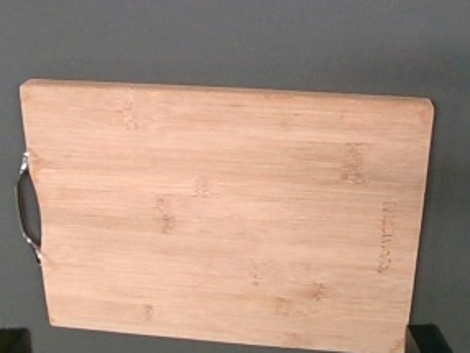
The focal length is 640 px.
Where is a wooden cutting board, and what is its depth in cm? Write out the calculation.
Location: (244, 217)
Edges: (40, 208), (419, 227)
Size in pixels = √((419 − 40)² + (227 − 208)²) = 379 px
True size ≈ 32.3 cm
Distance = focal length × true size / size in pixels = 640 × 32.3 / 379 = 54.5 cm
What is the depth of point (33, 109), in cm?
52.1
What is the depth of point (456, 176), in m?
0.514
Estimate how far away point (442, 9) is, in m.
0.470
